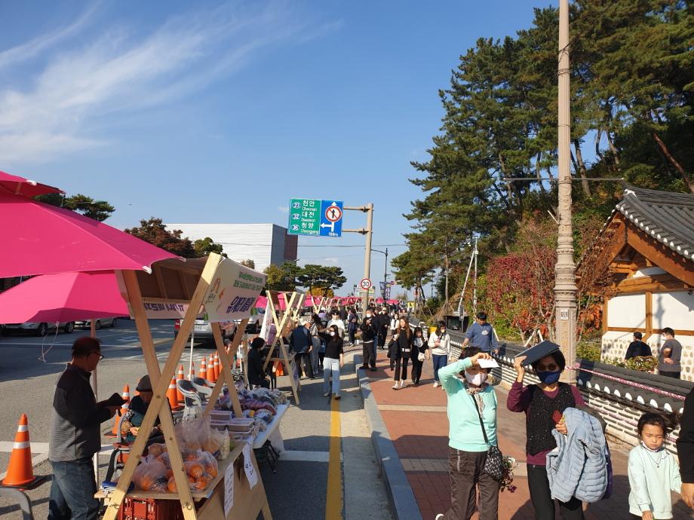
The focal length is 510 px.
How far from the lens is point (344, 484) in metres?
6.09

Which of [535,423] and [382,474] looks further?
[382,474]

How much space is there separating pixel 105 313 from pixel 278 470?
9.46 feet

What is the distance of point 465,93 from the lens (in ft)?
116

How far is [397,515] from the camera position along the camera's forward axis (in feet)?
16.0

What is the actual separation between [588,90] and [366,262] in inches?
488

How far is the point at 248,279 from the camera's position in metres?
4.52

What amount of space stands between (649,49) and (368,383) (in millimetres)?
17593

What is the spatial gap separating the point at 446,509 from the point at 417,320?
3977 cm

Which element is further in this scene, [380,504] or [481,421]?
[380,504]

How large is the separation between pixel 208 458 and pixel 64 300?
256 cm

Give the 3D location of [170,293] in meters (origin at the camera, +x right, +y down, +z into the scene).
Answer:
(-1.67, 0.32, 4.87)

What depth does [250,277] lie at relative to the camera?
4613mm

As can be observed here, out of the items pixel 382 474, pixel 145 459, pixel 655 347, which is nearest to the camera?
pixel 145 459

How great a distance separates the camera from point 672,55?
65.7 feet

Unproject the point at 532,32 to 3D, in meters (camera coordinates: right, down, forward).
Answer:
(10.76, -13.22, 29.84)

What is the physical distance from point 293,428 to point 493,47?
30.8 m

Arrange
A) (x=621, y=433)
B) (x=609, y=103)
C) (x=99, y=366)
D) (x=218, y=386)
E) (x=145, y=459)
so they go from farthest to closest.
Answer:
1. (x=609, y=103)
2. (x=99, y=366)
3. (x=621, y=433)
4. (x=218, y=386)
5. (x=145, y=459)

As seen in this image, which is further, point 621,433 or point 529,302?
point 529,302

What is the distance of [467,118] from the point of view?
33688mm

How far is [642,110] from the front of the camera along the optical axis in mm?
20391

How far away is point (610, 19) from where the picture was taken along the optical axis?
23984 mm

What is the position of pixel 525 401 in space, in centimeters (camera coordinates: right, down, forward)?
(143, 113, 411)
